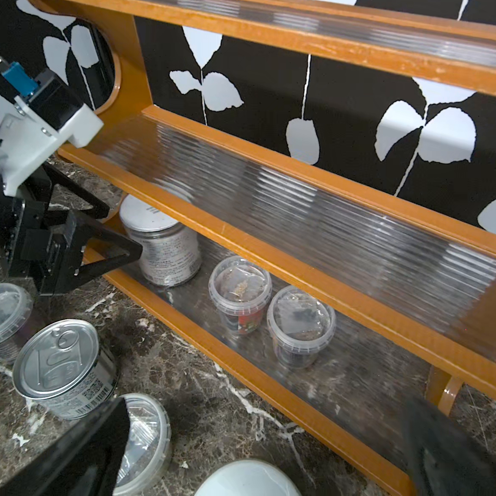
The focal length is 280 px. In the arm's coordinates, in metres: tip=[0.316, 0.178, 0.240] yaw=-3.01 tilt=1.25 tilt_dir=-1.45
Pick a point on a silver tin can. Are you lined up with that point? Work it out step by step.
Silver tin can: pixel (63, 364)
Where the gripper would land if it went straight down: (257, 483)
Error right in the picture ~ -0.188 m
Error up in the picture ~ 0.088 m
Picture right, in the arm's axes = (cos(yaw), sin(yaw)) = (cos(-3.01), sin(-3.01)) = (-0.991, -0.131)
Picture up, in the arm's axes = (-sin(yaw), cos(yaw)) = (0.131, -0.991)
Move = error right * picture right + error up * picture up = -0.188 * (-0.991, -0.131) + 0.088 * (0.131, -0.991) = (0.198, -0.063) m
New position = tip + move = (0.316, 0.178) + (0.198, -0.063) = (0.514, 0.115) m
Distance to move = sqrt(0.198**2 + (-0.063)**2) = 0.208 m
Lined up (within 0.02 m)? 0.208 >= 0.02, so no
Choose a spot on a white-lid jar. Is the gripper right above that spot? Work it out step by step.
White-lid jar: pixel (170, 260)
Where the gripper would land if it went straight down: (257, 483)
Error right in the picture ~ -0.110 m
Error up in the picture ~ 0.206 m
Picture right, in the arm's axes = (cos(yaw), sin(yaw)) = (cos(-3.01), sin(-3.01)) = (-0.991, -0.131)
Picture up, in the arm's axes = (-sin(yaw), cos(yaw)) = (0.131, -0.991)
Move = error right * picture right + error up * picture up = -0.110 * (-0.991, -0.131) + 0.206 * (0.131, -0.991) = (0.136, -0.190) m
New position = tip + move = (0.316, 0.178) + (0.136, -0.190) = (0.452, -0.012) m
Distance to move = sqrt(0.136**2 + (-0.190)**2) = 0.234 m
Lined up (within 0.02 m)? 0.234 >= 0.02, so no
